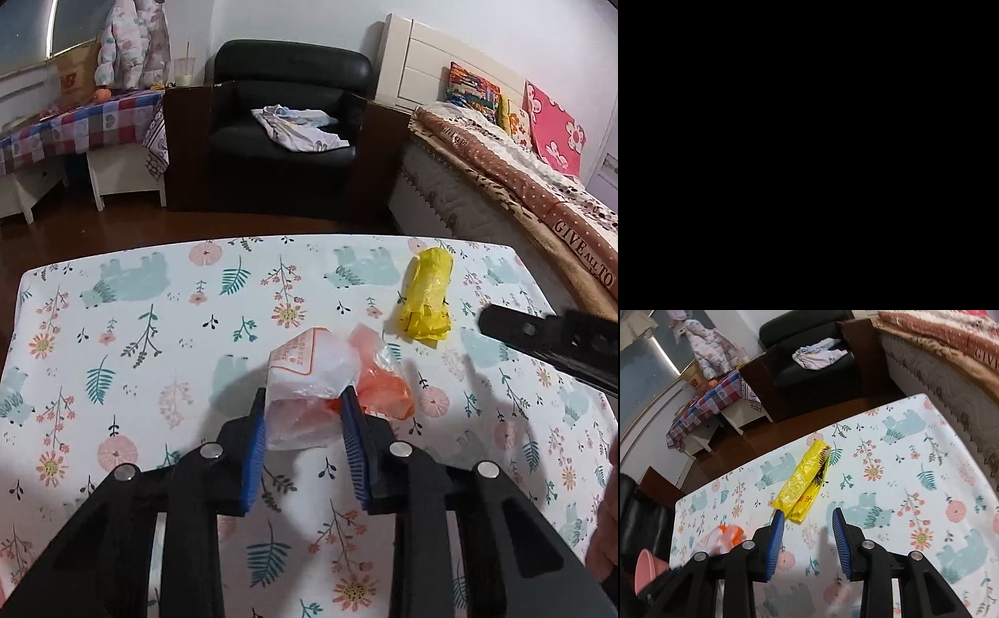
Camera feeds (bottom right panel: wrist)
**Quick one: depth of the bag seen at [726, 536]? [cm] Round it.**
15 cm from the camera.

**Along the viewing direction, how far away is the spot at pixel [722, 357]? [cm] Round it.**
I'd estimate 113 cm.

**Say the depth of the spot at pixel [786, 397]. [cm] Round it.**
Around 109 cm.

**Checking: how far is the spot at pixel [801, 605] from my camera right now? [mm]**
111 mm, roughly.

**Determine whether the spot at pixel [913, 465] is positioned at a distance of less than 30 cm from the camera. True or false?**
true

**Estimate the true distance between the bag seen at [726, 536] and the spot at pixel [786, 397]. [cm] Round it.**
I'd say 109 cm.

